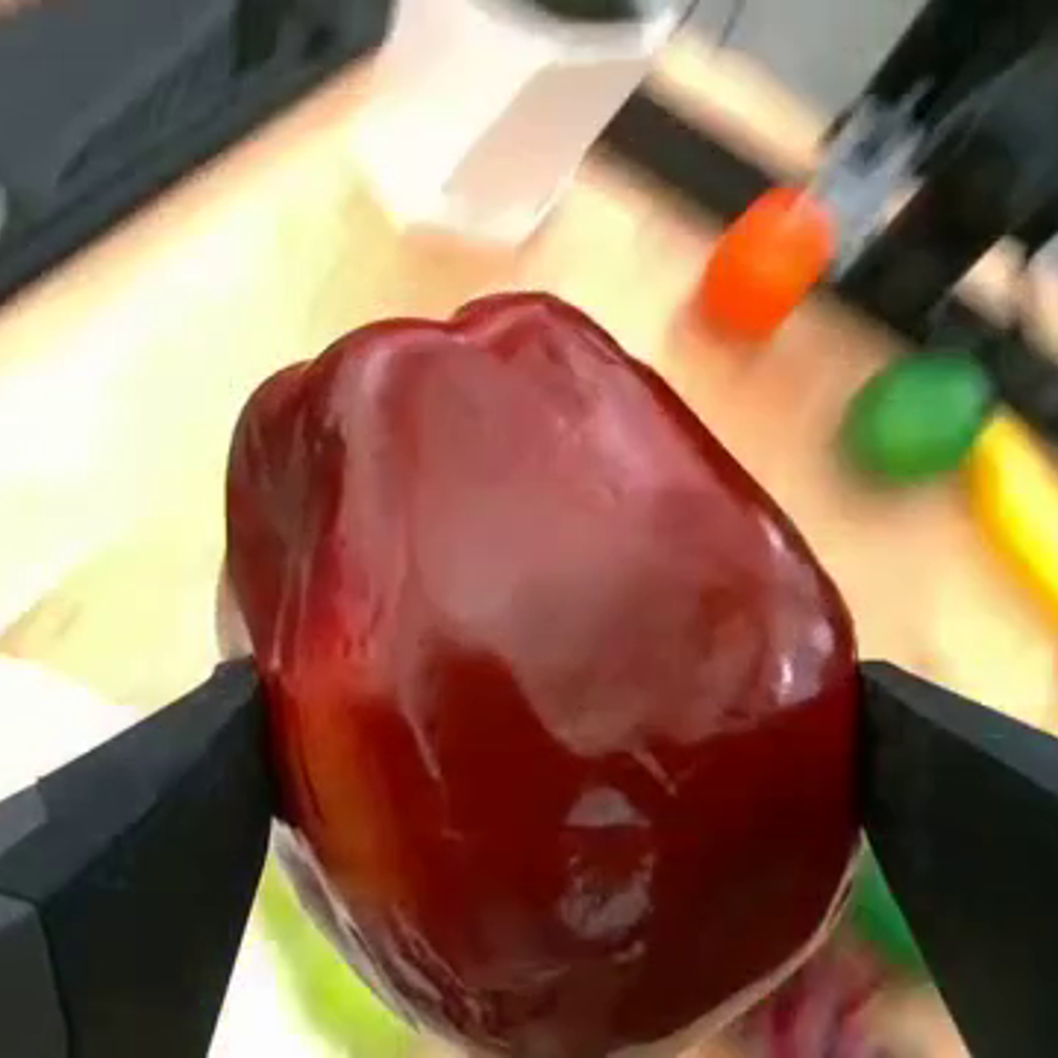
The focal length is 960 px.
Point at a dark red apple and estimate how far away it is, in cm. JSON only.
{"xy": [539, 601], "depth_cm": 8.4}
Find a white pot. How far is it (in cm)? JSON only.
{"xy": [506, 77], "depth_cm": 44.0}
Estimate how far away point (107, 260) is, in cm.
46.4
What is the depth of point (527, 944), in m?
0.08
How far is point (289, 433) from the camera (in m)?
0.10
